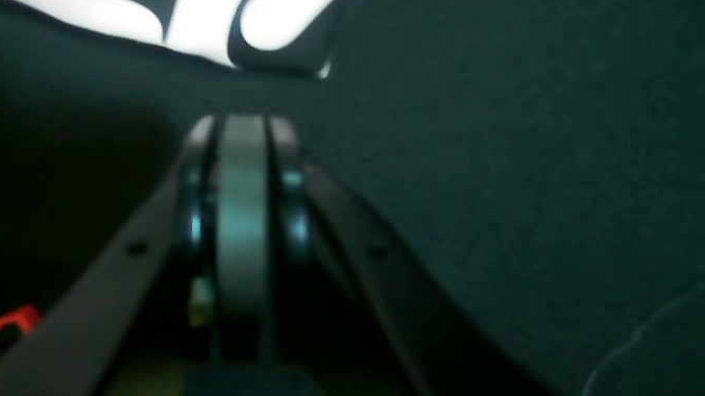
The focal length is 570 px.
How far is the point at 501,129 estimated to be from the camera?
18.8cm

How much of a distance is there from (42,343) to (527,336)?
0.578 feet

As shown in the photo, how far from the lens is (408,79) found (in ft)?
0.593

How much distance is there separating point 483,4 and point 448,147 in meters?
0.043

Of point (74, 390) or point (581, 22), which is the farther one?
point (581, 22)

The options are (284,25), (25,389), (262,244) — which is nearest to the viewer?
(25,389)

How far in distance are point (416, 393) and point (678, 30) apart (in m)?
0.164

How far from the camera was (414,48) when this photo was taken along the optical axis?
17.9 centimetres

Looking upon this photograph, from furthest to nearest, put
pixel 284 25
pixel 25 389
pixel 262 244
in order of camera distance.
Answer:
pixel 284 25 > pixel 262 244 > pixel 25 389

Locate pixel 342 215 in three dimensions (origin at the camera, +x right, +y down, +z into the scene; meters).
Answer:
(-0.002, 0.003, 0.090)

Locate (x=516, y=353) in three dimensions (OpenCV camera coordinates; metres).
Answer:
(0.055, 0.054, 0.209)

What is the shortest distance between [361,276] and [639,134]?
0.145 metres

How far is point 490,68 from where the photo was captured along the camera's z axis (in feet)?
0.598

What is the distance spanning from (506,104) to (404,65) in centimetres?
3.4

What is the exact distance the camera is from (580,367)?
212mm

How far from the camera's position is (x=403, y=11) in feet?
0.577

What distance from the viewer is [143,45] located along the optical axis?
0.560 feet

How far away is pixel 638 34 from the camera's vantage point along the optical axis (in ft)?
0.602

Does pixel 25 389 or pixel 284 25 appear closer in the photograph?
pixel 25 389

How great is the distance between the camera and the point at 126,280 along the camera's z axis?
0.238 ft

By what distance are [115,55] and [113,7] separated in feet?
0.047

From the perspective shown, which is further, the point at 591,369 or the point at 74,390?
the point at 591,369

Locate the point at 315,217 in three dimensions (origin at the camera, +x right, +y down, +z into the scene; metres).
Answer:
(-0.006, 0.003, 0.092)
